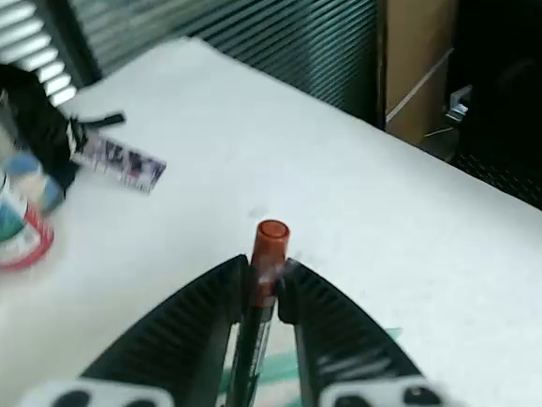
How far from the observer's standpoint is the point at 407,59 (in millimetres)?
1193

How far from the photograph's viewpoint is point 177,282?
1.415ft

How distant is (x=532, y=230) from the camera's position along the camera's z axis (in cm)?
44.2

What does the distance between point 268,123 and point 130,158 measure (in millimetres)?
187

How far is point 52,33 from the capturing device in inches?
24.39

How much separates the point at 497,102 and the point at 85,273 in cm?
58.5

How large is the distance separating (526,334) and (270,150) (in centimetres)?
34.1

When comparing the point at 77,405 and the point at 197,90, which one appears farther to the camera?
the point at 197,90

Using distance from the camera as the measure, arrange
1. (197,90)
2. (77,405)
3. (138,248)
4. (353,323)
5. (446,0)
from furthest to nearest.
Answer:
1. (446,0)
2. (197,90)
3. (138,248)
4. (353,323)
5. (77,405)

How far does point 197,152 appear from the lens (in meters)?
0.56

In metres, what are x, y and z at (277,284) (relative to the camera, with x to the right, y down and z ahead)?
(0.002, 0.025, 0.131)

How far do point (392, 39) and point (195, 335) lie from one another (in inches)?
44.90

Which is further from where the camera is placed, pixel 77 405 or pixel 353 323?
pixel 353 323

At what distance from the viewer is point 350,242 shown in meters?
0.45

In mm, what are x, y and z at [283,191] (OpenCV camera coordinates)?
(14, -14, 500)

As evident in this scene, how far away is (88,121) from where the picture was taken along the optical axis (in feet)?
1.97

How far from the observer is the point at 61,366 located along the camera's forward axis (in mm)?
383

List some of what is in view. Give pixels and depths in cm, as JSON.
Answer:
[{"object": "round roll", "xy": [3, 220], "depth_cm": 37.0}, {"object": "printed card", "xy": [121, 162], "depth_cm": 51.9}]
